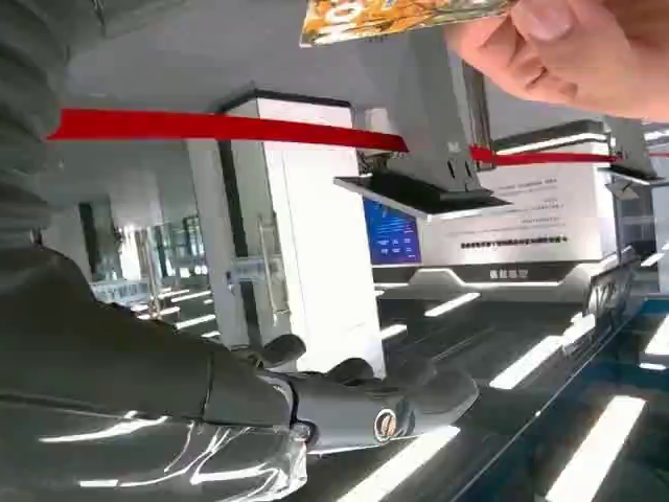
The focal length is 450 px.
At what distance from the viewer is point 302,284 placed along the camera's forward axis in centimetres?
331.1

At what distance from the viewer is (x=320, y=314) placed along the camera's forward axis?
341.3 centimetres

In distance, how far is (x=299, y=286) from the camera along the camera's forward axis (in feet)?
10.796

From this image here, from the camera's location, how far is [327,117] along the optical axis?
11.964 feet

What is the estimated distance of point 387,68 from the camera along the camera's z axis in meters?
1.215

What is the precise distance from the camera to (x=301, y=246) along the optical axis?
332.5 centimetres

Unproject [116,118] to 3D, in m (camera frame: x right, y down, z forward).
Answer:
(-0.358, -0.218, 0.761)

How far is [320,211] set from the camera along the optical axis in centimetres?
348.4

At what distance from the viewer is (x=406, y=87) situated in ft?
3.897

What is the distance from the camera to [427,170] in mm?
1179
